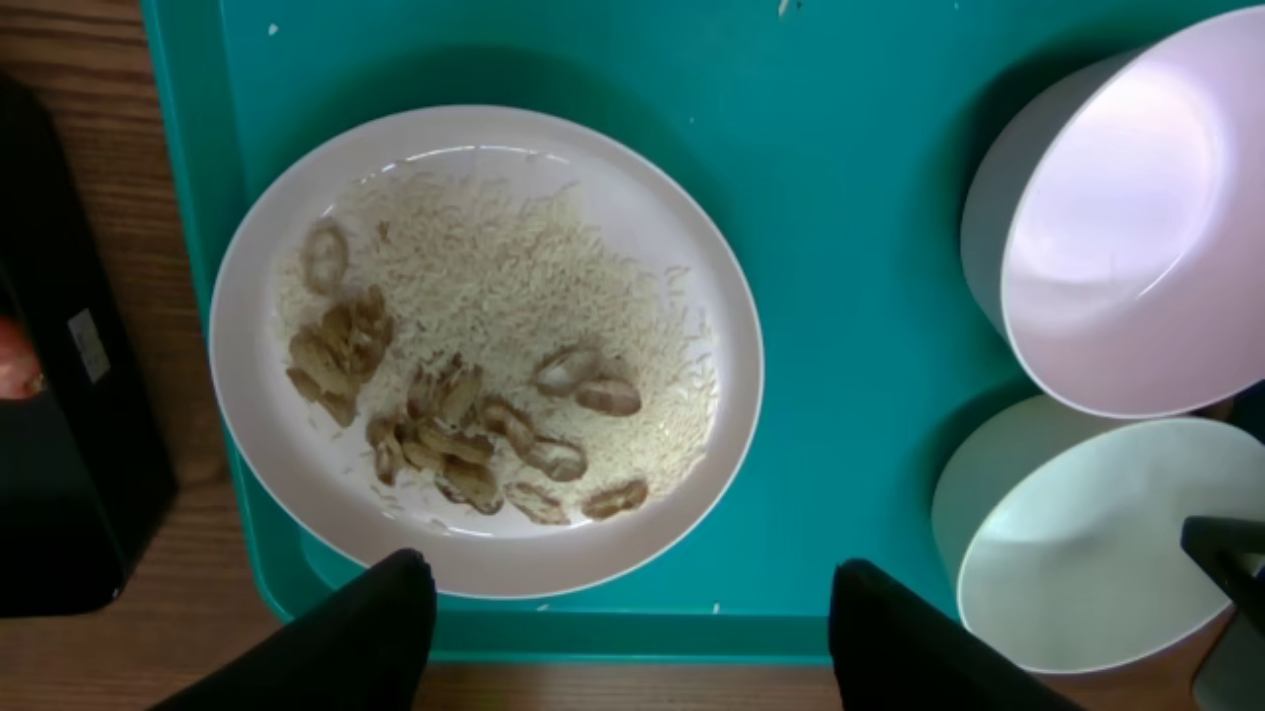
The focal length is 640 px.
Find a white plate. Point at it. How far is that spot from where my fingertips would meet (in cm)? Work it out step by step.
Where the fingertips would meet: at (627, 584), depth ≈ 9.5 cm
White plate: at (495, 555), depth ≈ 26.3 cm
Ahead = object depth - fingertip depth = 26.3 - 9.5 = 16.8 cm
Right of the fingertips ≈ -5.6 cm
Down from the fingertips ≈ 4.8 cm
Total distance = √(ahead² + right² + down²) = √(16.8² + (-5.6)² + 4.8²) = 18.3 cm
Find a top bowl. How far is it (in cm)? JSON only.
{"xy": [1113, 218], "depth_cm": 22.5}
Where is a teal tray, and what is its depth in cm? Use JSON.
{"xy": [819, 115], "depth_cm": 21.0}
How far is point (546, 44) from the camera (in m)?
0.196
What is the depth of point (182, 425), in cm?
24.4
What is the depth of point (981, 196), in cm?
20.6
